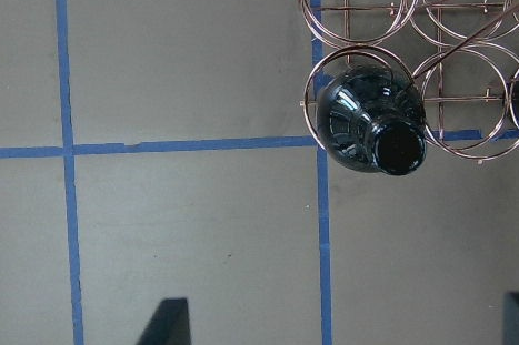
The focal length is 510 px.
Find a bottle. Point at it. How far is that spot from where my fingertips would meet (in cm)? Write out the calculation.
Where the fingertips would meet: pixel (343, 305), depth ≈ 16.0 cm
Bottle: pixel (370, 108), depth ≈ 29.9 cm
Ahead = object depth - fingertip depth = 29.9 - 16.0 = 13.9 cm
Right of the fingertips ≈ 2.5 cm
Down from the fingertips ≈ -6.3 cm
Total distance = √(ahead² + right² + down²) = √(13.9² + 2.5² + (-6.3)²) = 15.5 cm
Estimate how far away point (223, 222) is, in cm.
49.7
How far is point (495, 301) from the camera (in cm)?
49.8
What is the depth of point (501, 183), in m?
0.49
